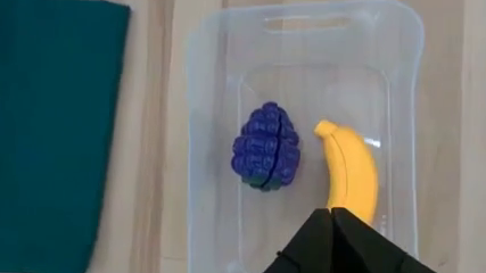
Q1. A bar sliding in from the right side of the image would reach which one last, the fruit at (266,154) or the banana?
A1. The fruit.

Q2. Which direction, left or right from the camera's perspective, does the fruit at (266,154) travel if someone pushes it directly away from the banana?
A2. Left.

